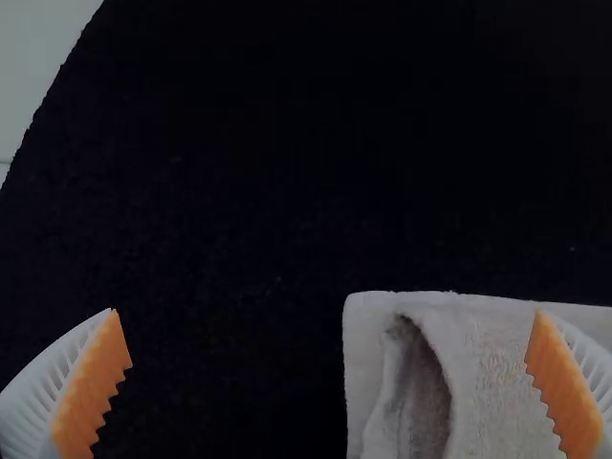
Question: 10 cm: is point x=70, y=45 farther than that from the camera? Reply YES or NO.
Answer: YES.

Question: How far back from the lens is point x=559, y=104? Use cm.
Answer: 35.3 cm.

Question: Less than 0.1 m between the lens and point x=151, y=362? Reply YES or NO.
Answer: NO.

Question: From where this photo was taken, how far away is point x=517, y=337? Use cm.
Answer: 24.2 cm.

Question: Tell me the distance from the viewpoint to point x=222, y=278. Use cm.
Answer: 22.9 cm.

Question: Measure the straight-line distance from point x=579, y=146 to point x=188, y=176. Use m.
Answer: 0.264 m.

